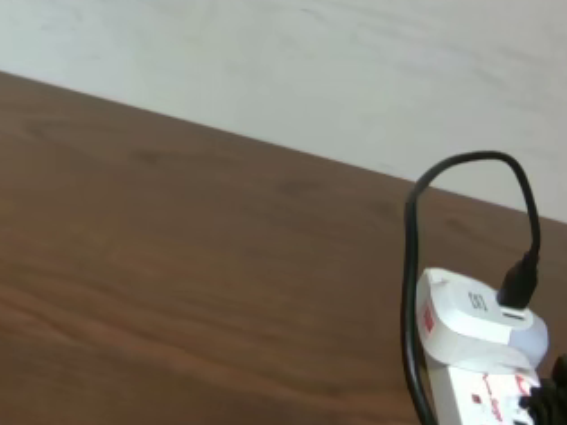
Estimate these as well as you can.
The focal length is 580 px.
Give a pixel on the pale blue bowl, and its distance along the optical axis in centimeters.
No pale blue bowl visible
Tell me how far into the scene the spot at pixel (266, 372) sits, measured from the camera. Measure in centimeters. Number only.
33.3
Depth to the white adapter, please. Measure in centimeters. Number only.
34.2
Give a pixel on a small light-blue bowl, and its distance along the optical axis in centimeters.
Not in view
